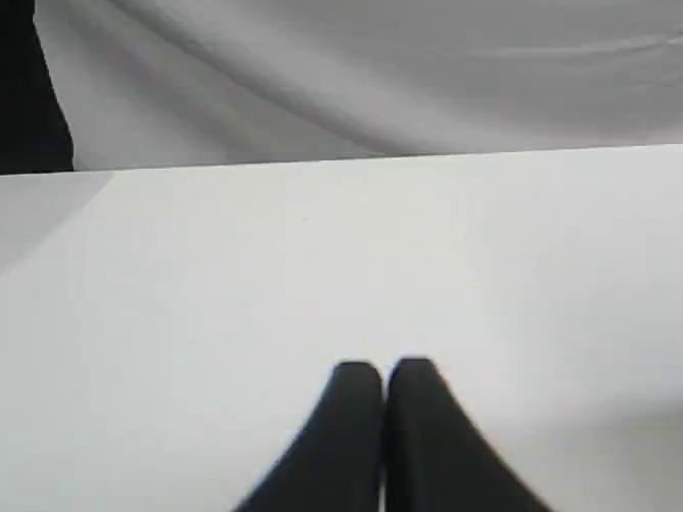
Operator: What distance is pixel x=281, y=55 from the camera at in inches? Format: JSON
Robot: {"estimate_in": 46.8}
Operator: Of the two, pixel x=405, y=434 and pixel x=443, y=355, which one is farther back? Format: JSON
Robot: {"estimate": "pixel x=443, y=355"}
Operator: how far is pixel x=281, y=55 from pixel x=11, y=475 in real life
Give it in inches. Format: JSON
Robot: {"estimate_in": 33.3}
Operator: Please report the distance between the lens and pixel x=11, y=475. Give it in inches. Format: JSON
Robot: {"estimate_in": 16.8}
